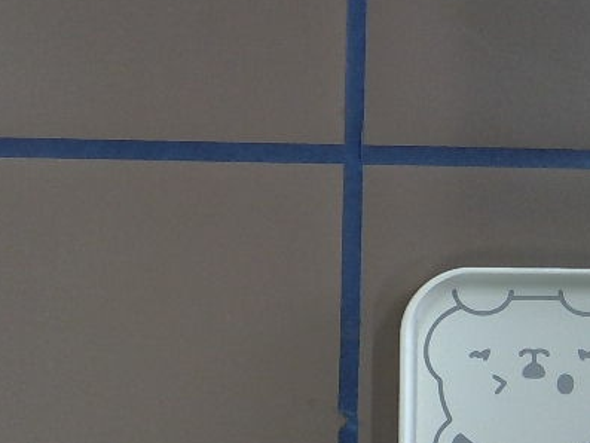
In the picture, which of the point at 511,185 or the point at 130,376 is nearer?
the point at 130,376

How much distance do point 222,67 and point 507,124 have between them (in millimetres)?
149

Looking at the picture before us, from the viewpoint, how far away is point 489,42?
369mm

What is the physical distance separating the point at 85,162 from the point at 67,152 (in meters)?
0.010

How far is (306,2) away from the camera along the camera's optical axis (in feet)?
1.188

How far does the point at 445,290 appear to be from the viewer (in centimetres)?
35.6

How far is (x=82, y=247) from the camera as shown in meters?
0.345

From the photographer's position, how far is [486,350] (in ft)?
1.174

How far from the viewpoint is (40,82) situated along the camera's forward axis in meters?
0.348

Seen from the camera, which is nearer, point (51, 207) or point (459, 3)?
point (51, 207)

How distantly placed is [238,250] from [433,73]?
5.29 inches

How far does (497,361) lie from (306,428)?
0.104m

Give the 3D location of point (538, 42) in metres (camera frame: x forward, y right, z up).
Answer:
(0.372, 0.124, 0.091)

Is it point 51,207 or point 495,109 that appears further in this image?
point 495,109

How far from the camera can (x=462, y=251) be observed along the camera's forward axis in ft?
1.187

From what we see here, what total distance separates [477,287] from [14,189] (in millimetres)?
241

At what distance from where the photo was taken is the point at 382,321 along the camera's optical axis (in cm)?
35.6

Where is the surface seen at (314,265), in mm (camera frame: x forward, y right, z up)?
(355, 10, -23)

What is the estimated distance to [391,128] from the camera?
1.189 feet

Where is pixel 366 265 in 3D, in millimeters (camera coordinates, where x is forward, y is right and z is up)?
(357, 36, -23)

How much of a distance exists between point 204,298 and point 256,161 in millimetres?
75
